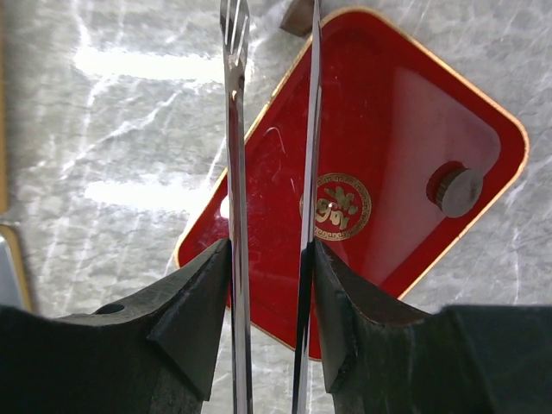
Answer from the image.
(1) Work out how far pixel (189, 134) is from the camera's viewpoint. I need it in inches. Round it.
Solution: It's roughly 10 in from the lens.
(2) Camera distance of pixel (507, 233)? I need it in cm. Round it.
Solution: It's 26 cm away.
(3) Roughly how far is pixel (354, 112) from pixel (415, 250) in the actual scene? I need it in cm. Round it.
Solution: I get 12 cm.
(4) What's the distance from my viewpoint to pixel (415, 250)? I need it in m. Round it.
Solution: Roughly 0.27 m from the viewpoint.
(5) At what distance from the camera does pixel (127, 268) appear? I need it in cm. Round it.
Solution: Depth: 30 cm.
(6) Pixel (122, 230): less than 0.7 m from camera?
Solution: yes
